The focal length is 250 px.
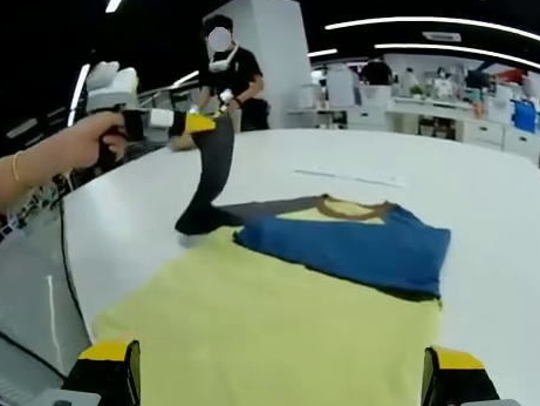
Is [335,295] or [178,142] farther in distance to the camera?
[178,142]

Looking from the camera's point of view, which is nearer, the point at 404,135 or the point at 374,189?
the point at 374,189

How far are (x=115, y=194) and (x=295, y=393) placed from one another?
0.956 meters

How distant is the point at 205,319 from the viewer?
0.759 ft

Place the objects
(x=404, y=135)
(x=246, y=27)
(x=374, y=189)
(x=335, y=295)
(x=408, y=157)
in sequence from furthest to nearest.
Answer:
(x=246, y=27) > (x=404, y=135) > (x=408, y=157) > (x=374, y=189) > (x=335, y=295)

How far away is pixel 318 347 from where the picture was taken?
178 millimetres

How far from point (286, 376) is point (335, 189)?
1.312 ft

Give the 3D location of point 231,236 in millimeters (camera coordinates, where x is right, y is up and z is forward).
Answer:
(-58, -50, 368)

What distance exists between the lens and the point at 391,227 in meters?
0.323

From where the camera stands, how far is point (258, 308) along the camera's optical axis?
23.2cm

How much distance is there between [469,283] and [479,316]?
51mm

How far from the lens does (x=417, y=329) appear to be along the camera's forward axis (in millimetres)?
167

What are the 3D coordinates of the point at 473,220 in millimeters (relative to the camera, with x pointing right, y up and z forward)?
(340, -17, 314)

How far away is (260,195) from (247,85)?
1.308m

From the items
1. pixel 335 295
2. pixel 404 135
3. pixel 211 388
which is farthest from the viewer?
pixel 404 135

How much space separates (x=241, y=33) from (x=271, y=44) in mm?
427

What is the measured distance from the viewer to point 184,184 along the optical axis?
28.07 inches

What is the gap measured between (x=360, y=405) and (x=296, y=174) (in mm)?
544

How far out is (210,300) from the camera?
256mm

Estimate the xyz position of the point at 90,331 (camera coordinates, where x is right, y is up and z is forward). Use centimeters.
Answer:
(-24.2, -16.1, 23.4)

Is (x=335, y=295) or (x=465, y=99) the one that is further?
(x=465, y=99)

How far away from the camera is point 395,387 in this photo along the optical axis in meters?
0.127

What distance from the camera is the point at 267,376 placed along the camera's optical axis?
0.164 meters
